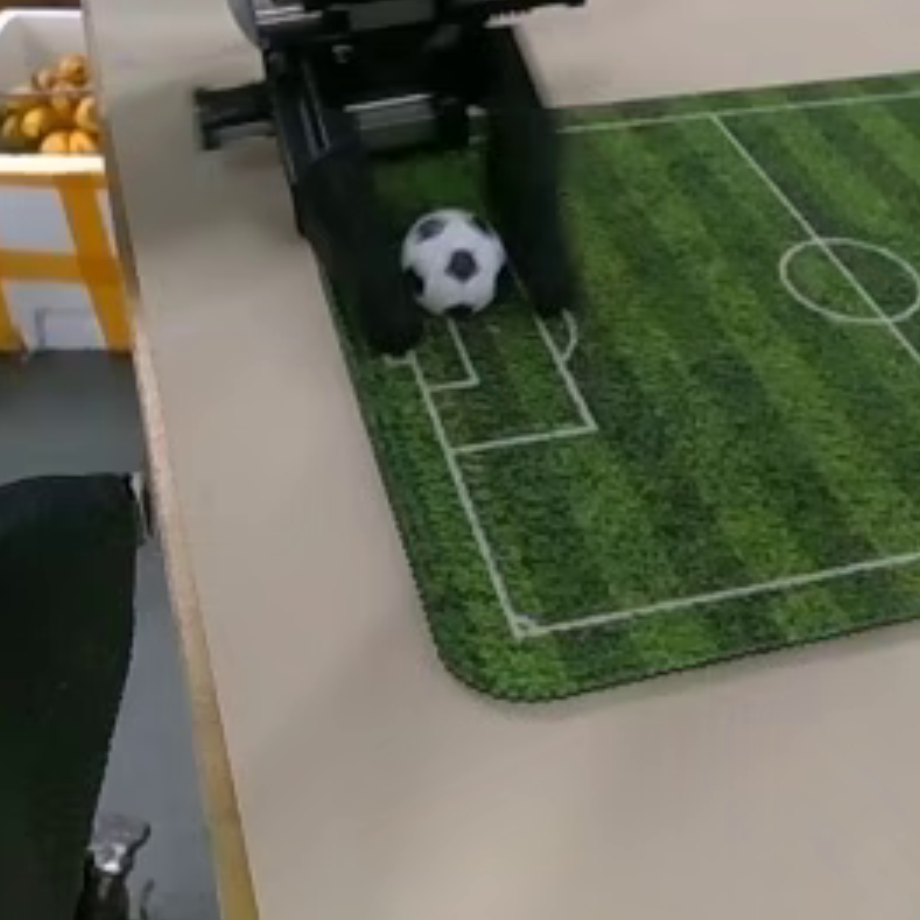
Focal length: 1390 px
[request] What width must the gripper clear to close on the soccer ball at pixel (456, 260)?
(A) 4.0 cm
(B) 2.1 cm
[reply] B
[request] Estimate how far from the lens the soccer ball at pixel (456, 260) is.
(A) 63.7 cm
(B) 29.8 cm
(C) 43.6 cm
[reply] B
